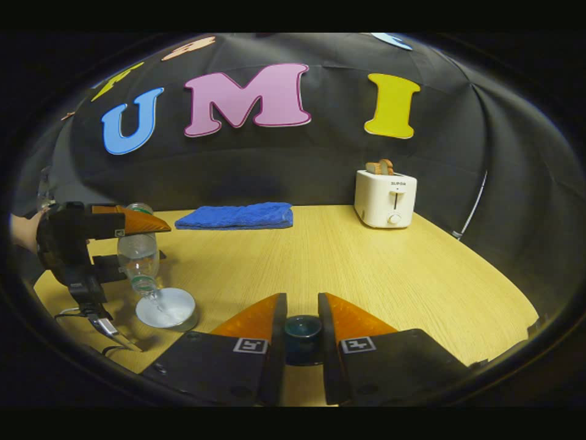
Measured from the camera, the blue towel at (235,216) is 57.8 cm away.
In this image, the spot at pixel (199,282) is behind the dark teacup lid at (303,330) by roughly 19.6 cm.
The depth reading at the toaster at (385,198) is 42.7 cm.
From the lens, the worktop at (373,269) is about 31.3 cm away.
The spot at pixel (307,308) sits 23.5 cm from the camera.
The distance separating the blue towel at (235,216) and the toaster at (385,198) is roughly 42.5 cm.
